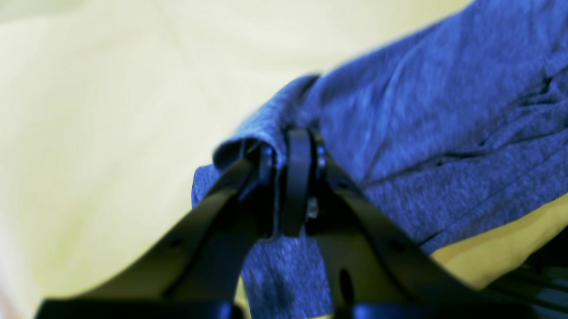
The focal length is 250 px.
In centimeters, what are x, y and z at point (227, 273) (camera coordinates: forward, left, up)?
(7.8, 1.8, -3.6)

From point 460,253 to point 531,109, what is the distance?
0.143m

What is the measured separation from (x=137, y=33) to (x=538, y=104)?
13.89 inches

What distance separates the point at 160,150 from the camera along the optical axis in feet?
0.647

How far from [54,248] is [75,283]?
29 millimetres

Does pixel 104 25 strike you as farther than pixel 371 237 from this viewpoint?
Yes

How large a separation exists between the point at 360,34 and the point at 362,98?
7.1cm

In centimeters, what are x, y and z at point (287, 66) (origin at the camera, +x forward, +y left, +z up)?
(21.1, -0.3, 7.8)

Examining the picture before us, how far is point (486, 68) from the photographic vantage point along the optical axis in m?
0.212

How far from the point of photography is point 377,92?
0.620ft

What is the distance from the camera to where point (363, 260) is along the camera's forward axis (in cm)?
6.5

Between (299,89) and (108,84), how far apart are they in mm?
153

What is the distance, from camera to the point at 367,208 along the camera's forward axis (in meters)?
0.075

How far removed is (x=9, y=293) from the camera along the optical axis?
6.99 inches

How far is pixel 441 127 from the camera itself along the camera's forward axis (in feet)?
0.614

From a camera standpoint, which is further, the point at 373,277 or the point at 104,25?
the point at 104,25

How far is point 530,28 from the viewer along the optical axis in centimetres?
21.6

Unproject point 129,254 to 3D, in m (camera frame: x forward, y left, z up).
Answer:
(0.184, 0.112, -0.069)

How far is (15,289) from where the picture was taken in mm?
178

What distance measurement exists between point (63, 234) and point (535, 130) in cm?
39.0

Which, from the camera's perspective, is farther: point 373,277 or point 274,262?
point 274,262
